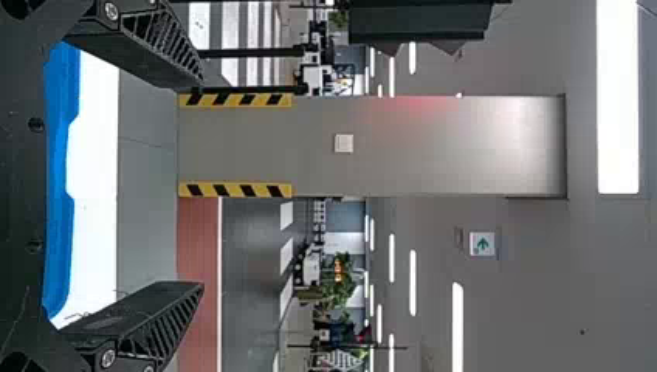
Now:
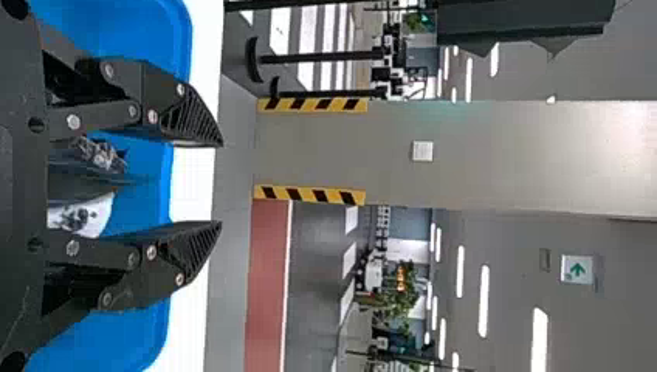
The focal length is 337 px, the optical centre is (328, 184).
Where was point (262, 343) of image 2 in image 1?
[197, 344]
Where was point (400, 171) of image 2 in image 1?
[324, 163]
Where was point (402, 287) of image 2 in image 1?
[339, 278]
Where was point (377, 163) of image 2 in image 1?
[302, 156]
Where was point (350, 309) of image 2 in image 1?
[290, 304]
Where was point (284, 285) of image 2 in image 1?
[217, 285]
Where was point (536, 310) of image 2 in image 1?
[455, 285]
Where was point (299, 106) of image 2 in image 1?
[223, 101]
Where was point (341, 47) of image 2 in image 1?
[267, 43]
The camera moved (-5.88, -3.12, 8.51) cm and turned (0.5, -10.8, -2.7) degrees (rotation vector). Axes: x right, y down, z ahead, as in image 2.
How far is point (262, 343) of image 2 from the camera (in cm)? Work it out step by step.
Match in image 1: (197, 344)
Lens distortion: small
Corrected for the turn = (197, 344) rotated by (-0.5, 10.8, 2.7) degrees = (259, 334)
Shift in y = 334 - 343 = -9 px, too small to triangulate
Depth by eye ~ 283.7 cm
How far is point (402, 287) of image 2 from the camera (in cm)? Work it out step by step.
Match in image 1: (339, 278)
Lens distortion: small
Corrected for the turn = (339, 278) rotated by (-0.5, 10.8, 2.7) degrees = (399, 285)
Shift in x = 399 - 402 = -3 px, too small to triangulate
Depth by eye ~ 930.9 cm
